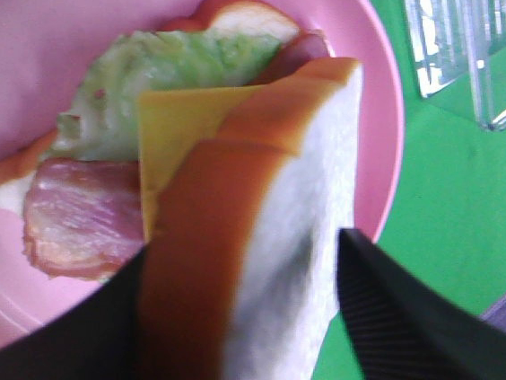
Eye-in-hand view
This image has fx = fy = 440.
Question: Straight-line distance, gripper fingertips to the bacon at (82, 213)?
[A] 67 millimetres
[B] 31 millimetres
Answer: A

